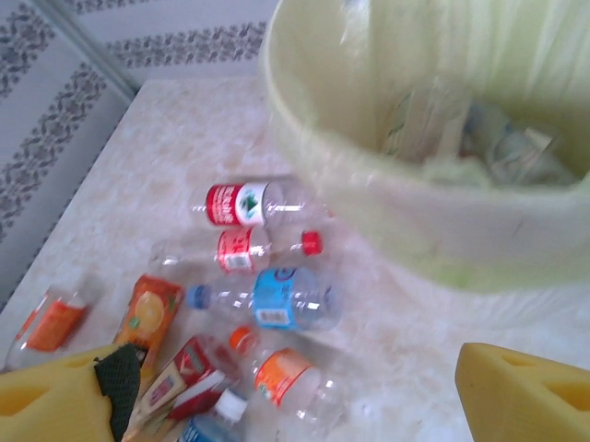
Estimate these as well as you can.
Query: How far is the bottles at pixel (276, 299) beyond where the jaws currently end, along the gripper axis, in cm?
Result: About 24.5 cm.
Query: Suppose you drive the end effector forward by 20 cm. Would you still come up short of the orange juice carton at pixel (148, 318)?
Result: yes
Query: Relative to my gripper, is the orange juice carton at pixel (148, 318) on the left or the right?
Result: left
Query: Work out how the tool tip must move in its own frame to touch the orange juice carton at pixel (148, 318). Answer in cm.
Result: 18.6 cm to the left / 23.5 cm down / 29.5 cm forward.
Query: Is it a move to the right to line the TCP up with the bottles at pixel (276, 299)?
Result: no
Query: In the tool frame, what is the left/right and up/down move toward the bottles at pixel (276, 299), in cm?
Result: 2.0 cm to the left / 16.7 cm down.
